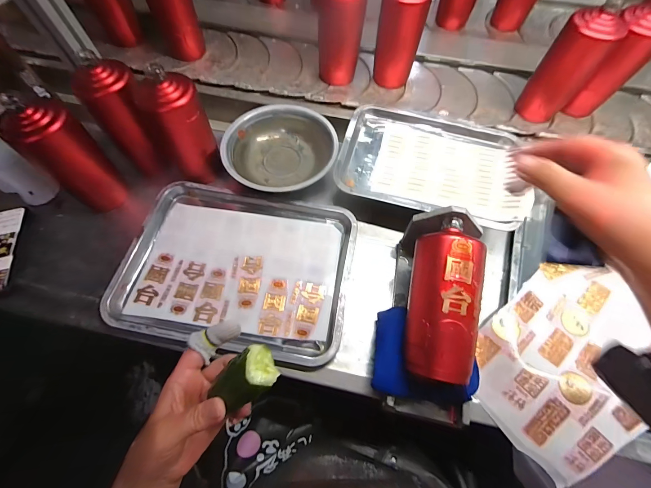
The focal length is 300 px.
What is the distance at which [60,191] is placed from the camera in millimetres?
526

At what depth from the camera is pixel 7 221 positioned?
1.703ft

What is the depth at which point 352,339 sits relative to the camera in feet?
1.449

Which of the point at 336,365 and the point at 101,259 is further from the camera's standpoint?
the point at 101,259

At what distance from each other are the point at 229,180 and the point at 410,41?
0.432 meters

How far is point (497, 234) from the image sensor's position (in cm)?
54.7

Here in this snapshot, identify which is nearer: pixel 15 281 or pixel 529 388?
pixel 529 388

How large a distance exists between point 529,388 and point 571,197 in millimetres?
295

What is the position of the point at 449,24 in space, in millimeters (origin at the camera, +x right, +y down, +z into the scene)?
(301, -531, 736)

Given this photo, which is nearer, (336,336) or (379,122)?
(336,336)

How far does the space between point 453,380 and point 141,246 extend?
483 millimetres

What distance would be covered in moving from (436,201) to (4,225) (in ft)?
2.391

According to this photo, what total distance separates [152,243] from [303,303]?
26.8 centimetres

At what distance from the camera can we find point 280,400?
1.720 ft

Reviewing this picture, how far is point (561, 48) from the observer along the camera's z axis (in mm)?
514

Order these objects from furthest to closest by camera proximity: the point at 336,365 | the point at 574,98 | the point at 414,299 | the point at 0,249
1. the point at 574,98
2. the point at 0,249
3. the point at 336,365
4. the point at 414,299

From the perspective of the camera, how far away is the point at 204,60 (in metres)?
0.695

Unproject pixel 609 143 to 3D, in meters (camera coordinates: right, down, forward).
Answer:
(0.219, -0.078, 0.234)

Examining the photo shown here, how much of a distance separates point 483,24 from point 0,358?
4.093 ft

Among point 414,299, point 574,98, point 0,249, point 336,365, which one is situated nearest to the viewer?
point 414,299

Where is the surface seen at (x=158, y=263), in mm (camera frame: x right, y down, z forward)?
(-268, 31, 487)

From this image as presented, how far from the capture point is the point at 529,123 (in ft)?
2.018

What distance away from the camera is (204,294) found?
1.530 feet
